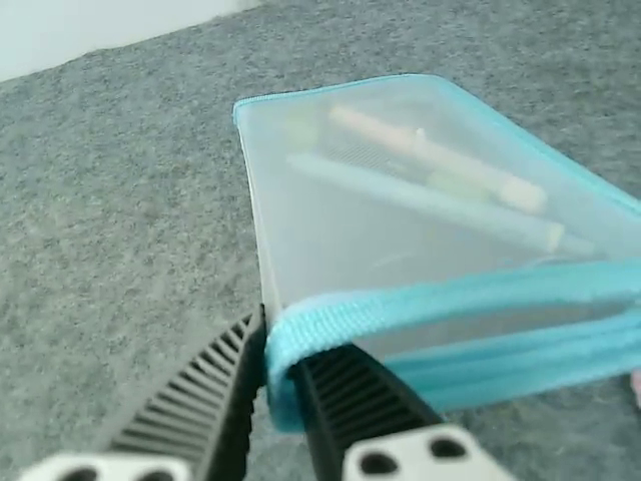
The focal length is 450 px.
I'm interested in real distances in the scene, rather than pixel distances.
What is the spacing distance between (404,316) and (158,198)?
0.199 meters

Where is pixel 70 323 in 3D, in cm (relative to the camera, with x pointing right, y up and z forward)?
(-12.3, -4.1, 22.5)

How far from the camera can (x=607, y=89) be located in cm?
26.3

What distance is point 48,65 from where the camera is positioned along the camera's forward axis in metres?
0.382

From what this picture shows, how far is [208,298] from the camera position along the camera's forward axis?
0.221 m

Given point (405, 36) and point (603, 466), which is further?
point (405, 36)

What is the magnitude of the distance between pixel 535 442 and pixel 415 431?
0.108 metres

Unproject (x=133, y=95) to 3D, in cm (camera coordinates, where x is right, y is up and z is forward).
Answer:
(-13.8, 10.8, 33.8)

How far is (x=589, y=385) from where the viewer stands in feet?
0.561

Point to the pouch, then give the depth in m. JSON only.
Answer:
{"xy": [421, 219], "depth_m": 0.206}

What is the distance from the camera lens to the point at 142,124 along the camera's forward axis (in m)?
0.315

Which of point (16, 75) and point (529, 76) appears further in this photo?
point (16, 75)

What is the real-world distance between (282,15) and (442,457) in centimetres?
37.1

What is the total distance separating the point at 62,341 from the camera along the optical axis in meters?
0.219

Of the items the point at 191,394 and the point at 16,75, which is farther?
the point at 16,75

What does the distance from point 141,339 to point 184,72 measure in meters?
0.220

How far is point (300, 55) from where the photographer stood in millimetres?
334

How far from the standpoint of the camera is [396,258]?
19.3 centimetres
